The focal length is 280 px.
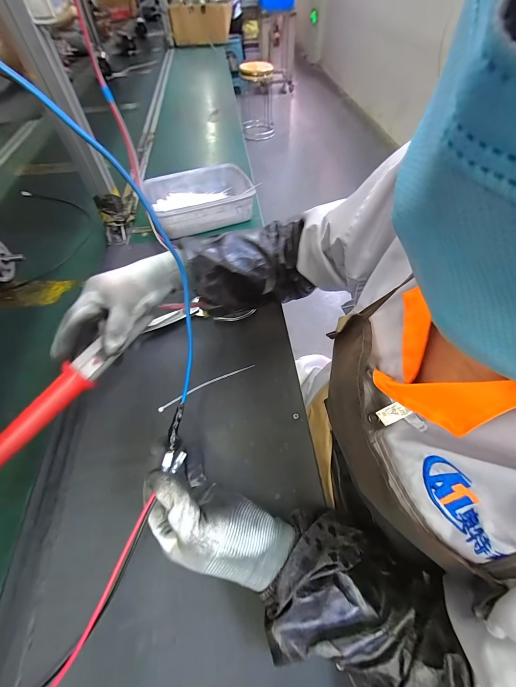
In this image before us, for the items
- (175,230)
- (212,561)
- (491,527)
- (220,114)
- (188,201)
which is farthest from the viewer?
(220,114)

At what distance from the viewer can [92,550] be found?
297 mm

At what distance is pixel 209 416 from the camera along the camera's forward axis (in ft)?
1.26

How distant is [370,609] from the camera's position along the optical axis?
0.752 ft

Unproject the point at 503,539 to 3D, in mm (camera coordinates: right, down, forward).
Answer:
(127, 102, 142)

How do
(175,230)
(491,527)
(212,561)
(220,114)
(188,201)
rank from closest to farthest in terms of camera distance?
(491,527)
(212,561)
(175,230)
(188,201)
(220,114)

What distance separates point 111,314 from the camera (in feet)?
1.03

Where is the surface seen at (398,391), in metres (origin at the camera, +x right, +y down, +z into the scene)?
(0.100, 0.033, 0.196)

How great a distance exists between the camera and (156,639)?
0.26 metres

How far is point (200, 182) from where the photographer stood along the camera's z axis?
0.67 m

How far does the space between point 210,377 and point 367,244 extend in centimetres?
27.0

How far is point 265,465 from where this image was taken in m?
0.34

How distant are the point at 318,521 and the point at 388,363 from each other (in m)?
0.17

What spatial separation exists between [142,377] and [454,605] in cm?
40.8

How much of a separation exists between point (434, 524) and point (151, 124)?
50.75 inches

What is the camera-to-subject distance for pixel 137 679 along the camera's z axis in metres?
0.25

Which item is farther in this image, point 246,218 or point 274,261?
point 246,218

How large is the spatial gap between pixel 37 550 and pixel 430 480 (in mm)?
391

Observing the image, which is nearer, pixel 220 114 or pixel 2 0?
pixel 2 0

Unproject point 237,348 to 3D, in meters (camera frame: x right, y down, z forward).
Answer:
(-0.032, 0.006, 0.434)

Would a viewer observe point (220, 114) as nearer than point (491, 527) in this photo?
No

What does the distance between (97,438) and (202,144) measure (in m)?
1.31

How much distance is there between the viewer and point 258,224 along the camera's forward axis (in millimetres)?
675
